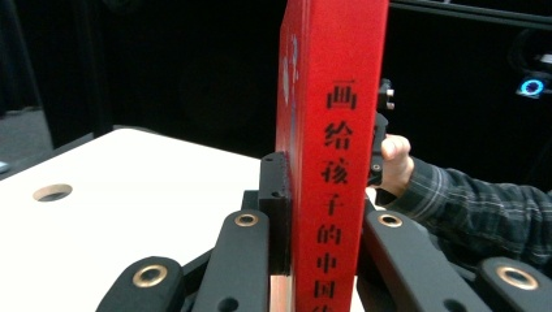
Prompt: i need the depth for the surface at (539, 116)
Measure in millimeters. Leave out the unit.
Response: 1012

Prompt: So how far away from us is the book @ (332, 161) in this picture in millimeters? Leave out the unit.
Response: 55

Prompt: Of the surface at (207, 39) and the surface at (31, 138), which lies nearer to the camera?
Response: surface at (207, 39)

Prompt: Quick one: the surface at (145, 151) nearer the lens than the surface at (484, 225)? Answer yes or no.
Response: No

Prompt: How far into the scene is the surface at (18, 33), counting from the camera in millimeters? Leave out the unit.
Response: 1206

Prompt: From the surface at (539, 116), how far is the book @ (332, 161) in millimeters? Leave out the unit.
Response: 1348

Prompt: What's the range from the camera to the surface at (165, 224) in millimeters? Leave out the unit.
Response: 394

